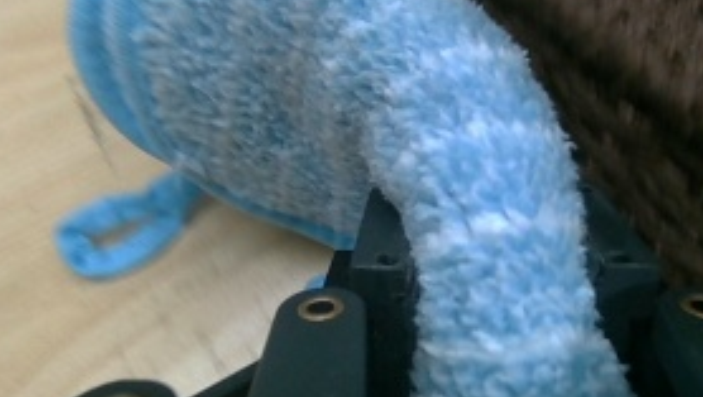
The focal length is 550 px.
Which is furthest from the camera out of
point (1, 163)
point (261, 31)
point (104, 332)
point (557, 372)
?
point (1, 163)

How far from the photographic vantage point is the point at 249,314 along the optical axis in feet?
0.498

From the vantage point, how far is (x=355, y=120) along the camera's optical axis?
8.9 cm

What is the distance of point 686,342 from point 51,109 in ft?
0.619

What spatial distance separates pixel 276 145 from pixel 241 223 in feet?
0.175

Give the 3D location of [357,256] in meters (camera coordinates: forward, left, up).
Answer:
(0.078, -0.001, -0.008)

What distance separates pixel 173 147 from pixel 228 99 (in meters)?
0.027

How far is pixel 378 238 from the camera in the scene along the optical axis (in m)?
0.081

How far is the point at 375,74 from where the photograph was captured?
0.274 feet

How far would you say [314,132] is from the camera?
0.342 feet

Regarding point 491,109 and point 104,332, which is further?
point 104,332

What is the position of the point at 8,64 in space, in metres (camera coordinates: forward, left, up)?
(0.196, 0.112, 0.044)

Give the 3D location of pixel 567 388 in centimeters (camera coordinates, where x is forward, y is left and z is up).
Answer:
(6.5, -2.7, -2.4)

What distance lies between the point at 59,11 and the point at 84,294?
0.349 ft

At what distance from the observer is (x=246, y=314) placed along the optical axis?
15.2 centimetres

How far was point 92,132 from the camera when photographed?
182 mm

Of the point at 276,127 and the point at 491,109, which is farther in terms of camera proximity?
the point at 276,127

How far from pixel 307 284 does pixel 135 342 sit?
0.046 metres

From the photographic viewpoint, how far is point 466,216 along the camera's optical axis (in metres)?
0.074

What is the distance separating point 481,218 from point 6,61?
0.186m

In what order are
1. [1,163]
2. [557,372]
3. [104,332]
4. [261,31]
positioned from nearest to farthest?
[557,372] → [261,31] → [104,332] → [1,163]

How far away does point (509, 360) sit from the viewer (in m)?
0.067
